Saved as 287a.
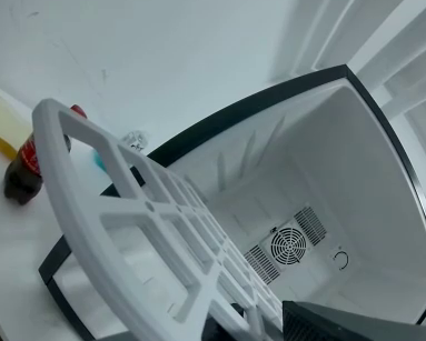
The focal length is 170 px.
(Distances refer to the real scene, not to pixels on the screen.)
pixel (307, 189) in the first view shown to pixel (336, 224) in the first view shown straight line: 113 mm
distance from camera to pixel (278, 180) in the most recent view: 345 mm
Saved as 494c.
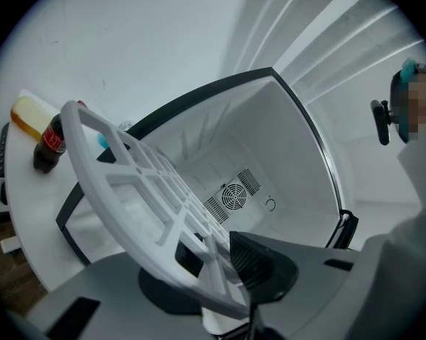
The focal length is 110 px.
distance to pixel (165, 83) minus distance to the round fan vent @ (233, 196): 164 mm
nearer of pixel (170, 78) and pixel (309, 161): pixel (309, 161)
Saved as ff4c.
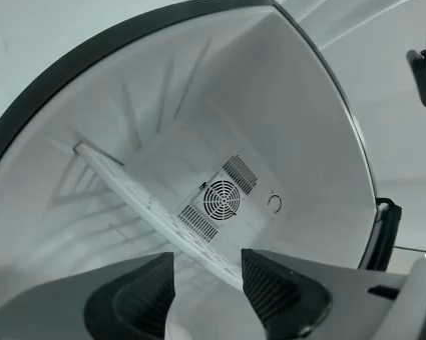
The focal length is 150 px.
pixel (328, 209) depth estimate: 281 mm
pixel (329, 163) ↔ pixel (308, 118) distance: 91 mm
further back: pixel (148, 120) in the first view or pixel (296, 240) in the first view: pixel (148, 120) in the first view
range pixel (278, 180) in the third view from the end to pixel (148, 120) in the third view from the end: 527 mm
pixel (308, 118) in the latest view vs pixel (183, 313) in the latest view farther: pixel (183, 313) in the latest view
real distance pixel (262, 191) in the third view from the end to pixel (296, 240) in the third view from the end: 131 mm
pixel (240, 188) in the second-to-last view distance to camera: 340 mm
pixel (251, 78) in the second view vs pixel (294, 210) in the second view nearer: pixel (251, 78) in the second view
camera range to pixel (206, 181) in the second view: 324 mm
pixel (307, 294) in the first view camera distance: 264 mm
